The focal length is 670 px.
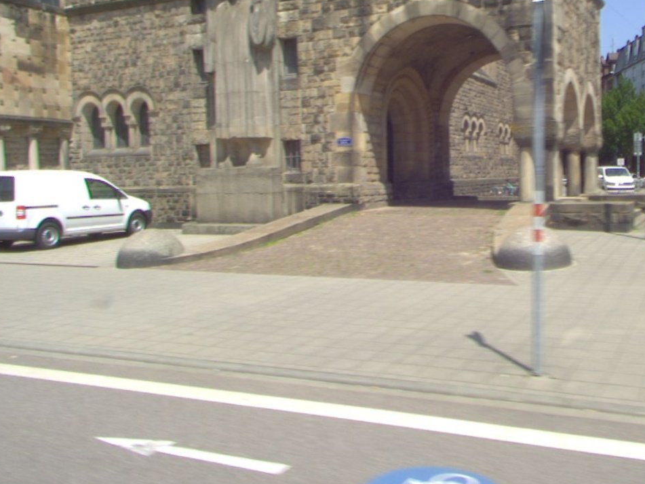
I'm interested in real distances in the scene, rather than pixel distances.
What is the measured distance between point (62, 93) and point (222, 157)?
634 cm

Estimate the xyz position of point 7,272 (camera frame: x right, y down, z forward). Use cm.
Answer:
(-548, 49, 1301)

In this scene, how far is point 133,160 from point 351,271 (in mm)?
12809

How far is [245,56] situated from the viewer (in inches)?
739

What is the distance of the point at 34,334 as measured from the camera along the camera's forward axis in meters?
8.01

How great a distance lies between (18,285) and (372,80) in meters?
10.2

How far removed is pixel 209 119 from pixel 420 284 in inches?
482

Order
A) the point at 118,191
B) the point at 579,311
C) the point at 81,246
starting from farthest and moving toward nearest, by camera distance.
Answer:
the point at 118,191
the point at 81,246
the point at 579,311

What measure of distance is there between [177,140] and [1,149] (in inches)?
198

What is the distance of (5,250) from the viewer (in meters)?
16.7

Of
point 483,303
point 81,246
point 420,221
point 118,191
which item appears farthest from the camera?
point 118,191

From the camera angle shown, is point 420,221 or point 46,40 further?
point 46,40

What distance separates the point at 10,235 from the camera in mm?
16735

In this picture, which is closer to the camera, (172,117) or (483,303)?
(483,303)

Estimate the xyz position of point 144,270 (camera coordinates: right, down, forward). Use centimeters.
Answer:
(-303, 46, 1235)

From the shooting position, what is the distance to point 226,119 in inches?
762

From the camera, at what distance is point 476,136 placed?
3112 cm

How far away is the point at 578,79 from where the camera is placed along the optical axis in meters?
17.1

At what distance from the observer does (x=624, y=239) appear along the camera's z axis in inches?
508

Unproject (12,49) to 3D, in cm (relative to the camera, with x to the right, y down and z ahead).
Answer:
(-903, -553, 2132)

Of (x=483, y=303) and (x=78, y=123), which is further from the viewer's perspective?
(x=78, y=123)

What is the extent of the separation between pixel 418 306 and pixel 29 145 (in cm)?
1779

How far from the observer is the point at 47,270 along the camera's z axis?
13.0 m
